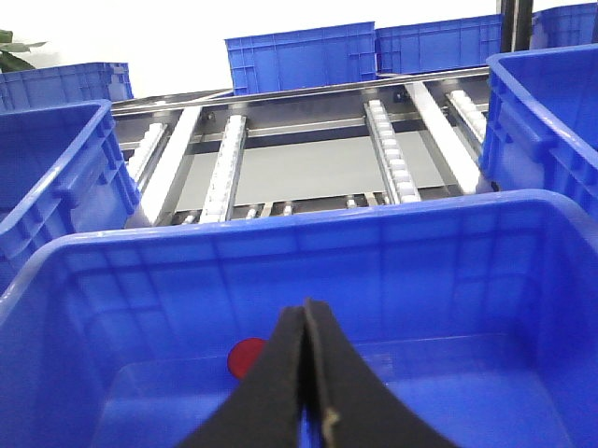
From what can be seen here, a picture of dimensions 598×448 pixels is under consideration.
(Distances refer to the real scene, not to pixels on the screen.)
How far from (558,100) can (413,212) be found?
1.439ft

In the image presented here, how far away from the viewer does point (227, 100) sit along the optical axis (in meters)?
1.028

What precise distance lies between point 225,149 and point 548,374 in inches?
25.71

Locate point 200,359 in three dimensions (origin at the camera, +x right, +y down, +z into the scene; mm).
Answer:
(-97, 148, 467)

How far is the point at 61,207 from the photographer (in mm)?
506

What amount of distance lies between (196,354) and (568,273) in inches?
13.38

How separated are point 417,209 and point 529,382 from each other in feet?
0.630

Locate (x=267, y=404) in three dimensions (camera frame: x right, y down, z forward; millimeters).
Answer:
(-4, 30, 72)

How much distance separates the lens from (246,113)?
1.029 meters

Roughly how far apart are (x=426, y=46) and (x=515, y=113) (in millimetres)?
1224

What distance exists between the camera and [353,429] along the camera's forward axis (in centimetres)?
6.5

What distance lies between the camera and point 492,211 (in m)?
0.371

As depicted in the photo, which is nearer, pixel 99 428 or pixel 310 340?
pixel 310 340

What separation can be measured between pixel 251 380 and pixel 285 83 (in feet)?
4.463

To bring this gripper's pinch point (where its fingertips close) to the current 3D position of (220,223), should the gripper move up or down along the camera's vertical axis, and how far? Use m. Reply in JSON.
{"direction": "up", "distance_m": 0.023}

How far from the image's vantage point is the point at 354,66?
1.356 m

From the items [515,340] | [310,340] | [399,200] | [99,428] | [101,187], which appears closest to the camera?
[310,340]

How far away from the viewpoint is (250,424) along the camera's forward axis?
67mm

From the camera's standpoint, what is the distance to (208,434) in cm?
6.5

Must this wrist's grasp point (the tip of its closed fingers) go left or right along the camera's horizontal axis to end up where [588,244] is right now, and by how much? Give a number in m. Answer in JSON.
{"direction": "right", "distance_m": 0.199}

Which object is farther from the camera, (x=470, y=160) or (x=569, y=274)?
(x=470, y=160)

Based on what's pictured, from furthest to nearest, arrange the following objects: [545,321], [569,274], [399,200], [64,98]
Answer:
[64,98], [399,200], [545,321], [569,274]

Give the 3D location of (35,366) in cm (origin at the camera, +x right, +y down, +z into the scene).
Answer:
(-19.4, 11.4, 34.5)

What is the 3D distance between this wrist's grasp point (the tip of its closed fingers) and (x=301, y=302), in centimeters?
31.0

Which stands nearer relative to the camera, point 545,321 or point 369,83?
point 545,321

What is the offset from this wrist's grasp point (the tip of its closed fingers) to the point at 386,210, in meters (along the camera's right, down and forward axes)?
(0.070, -0.034, 0.256)

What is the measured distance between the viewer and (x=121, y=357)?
461 millimetres
